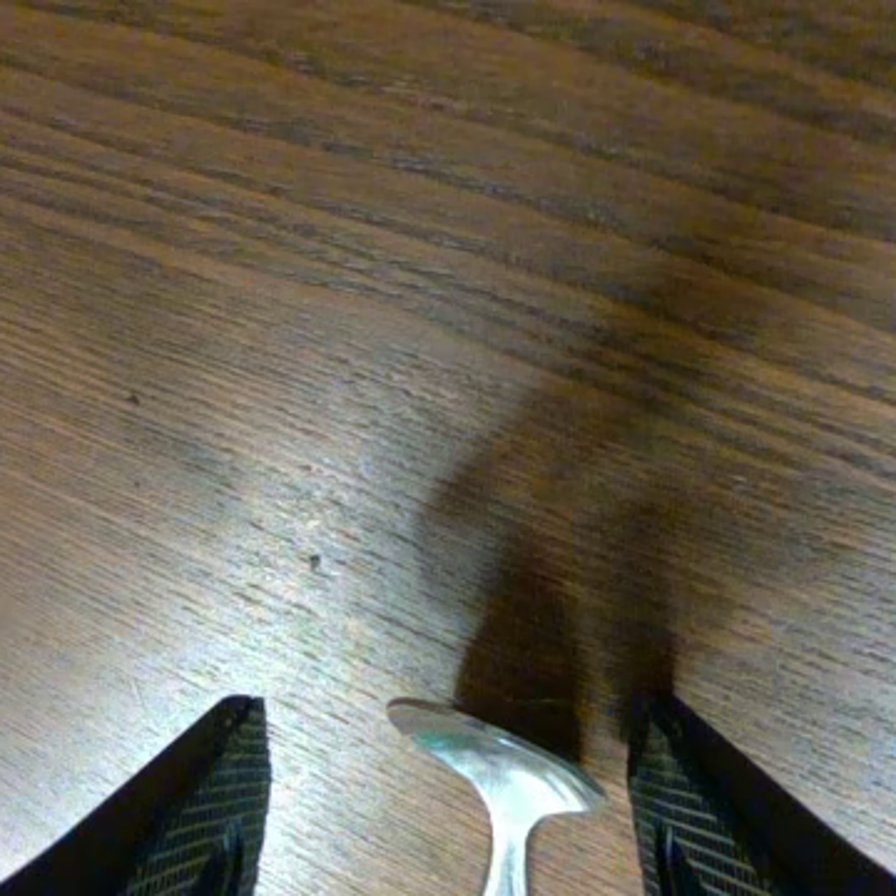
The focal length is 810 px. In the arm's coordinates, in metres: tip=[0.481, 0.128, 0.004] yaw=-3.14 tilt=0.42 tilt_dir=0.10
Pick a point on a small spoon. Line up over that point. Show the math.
Small spoon: pixel (533, 785)
Going straight down, the gripper lands at: (488, 665)
Offset right in the picture ≈ 0.009 m
Offset up in the picture ≈ -0.015 m
Picture right, in the arm's axes = (cos(yaw), sin(yaw)) = (cos(-3.14), sin(-3.14)) = (-1.000, -0.002)
Picture up, in the arm's axes = (-sin(yaw), cos(yaw)) = (0.002, -1.000)
Move = offset right × picture right + offset up × picture up = 0.009 × (-1.000, -0.002) + (-0.015) × (0.002, -1.000) = (-0.009, 0.015) m
New position = tip + move = (0.481, 0.128) + (-0.009, 0.015) = (0.472, 0.143) m
Length of the move = √((-0.009)² + 0.015²) = 0.017 m
Lined up to begin with (within 0.02 m)? 0.017 < 0.02, so yes
